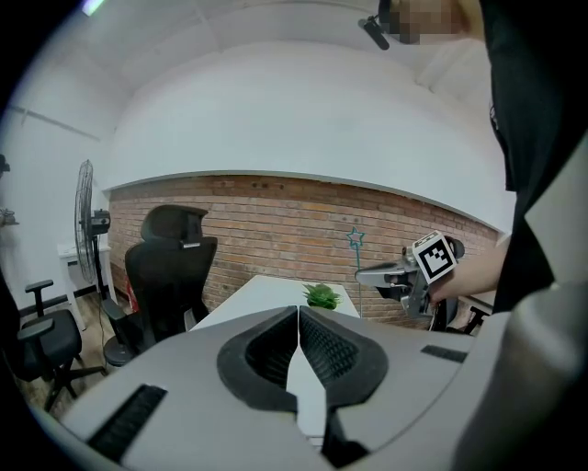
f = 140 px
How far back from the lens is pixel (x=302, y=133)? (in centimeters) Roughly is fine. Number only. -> 75
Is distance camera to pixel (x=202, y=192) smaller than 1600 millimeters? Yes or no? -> Yes.
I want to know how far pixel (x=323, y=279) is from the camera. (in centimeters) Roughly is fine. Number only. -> 94
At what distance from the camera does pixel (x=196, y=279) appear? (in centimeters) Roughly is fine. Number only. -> 67
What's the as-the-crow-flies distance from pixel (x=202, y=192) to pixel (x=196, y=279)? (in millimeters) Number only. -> 659
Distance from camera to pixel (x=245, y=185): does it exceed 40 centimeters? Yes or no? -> Yes.
